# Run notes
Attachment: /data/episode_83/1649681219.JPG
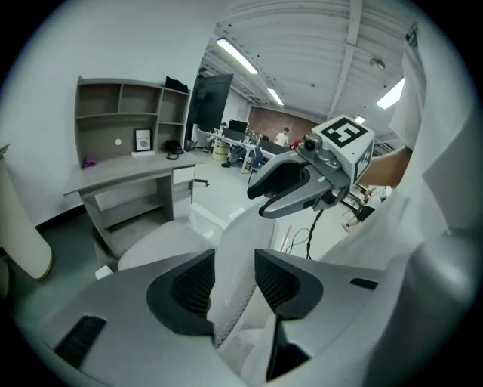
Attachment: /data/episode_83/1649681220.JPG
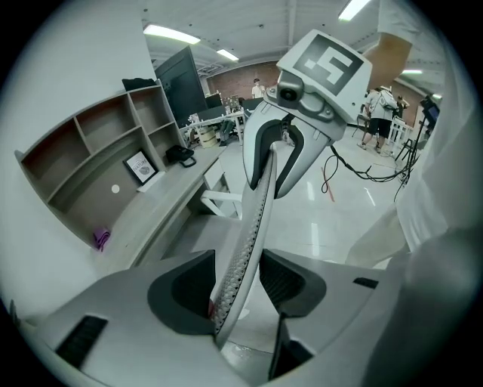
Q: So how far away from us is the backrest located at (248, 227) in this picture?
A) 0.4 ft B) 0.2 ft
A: A)
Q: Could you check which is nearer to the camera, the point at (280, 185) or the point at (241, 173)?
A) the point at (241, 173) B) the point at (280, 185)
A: B)
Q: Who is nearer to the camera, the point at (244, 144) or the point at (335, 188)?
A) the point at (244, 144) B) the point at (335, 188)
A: A)
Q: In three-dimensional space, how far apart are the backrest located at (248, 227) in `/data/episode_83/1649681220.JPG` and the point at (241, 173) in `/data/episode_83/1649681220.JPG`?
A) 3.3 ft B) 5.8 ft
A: B)
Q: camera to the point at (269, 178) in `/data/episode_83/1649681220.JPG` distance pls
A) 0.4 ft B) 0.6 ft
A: A)
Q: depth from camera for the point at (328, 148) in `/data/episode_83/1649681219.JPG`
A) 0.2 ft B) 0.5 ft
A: B)
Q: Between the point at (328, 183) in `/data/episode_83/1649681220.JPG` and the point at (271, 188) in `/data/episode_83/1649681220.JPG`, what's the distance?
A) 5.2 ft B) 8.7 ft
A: A)
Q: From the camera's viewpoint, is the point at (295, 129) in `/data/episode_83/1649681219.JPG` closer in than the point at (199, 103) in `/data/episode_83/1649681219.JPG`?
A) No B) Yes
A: A)
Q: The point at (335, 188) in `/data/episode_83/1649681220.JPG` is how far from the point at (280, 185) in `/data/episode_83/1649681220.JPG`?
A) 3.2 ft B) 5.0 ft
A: B)
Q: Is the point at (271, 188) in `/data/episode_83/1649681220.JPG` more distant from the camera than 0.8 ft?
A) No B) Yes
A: A)
